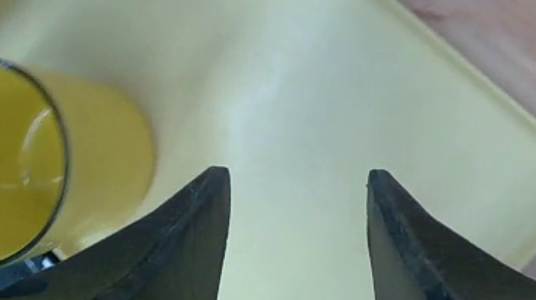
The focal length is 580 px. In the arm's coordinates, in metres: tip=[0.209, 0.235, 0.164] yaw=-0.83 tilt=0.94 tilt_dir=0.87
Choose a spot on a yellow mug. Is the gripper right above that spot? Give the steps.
Yellow mug: pixel (20, 162)
Where the gripper would land: (358, 165)
Error right in the picture ~ -0.185 m
Error up in the picture ~ 0.000 m
Picture right, in the arm's axes = (cos(yaw), sin(yaw)) = (cos(-0.83), sin(-0.83)) = (0.675, -0.738)
Picture up, in the arm's axes = (-sin(yaw), cos(yaw)) = (0.738, 0.675)
Move = error right * picture right + error up * picture up = -0.185 * (0.675, -0.738) + 0.000 * (0.738, 0.675) = (-0.125, 0.137) m
Goal = tip + move = (0.209, 0.235) + (-0.125, 0.137) = (0.084, 0.372) m
Length of the move = sqrt((-0.125)**2 + 0.137**2) = 0.185 m
Lined up (within 0.02 m)? 0.185 >= 0.02, so no
